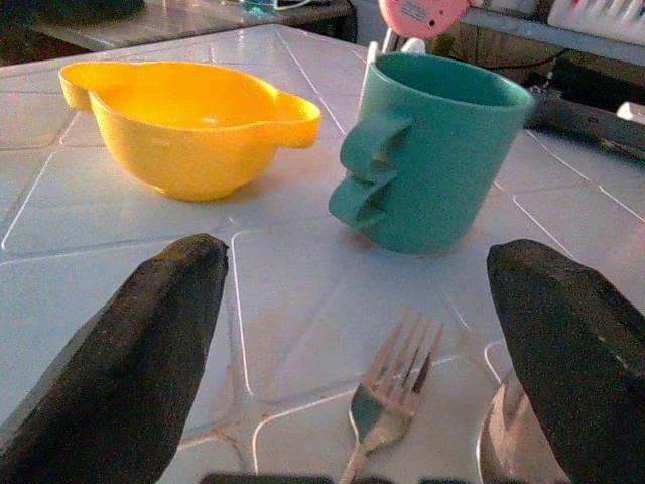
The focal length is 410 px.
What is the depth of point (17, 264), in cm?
17.9
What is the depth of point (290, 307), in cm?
18.3
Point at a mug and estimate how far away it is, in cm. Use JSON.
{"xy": [426, 146], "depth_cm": 17.5}
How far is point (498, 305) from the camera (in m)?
0.098
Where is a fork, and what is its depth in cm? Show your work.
Pixel: (384, 405)
Opposite edges: (358, 388), (414, 414)
Span in pixels = √((414 − 358)² + (414 − 388)²) = 62 px
Real span ≈ 2.2 cm
Depth = focal length × real span / span in pixels = 410 × 2.2 / 62 = 14.5 cm
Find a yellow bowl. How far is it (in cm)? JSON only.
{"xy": [196, 130], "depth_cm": 18.9}
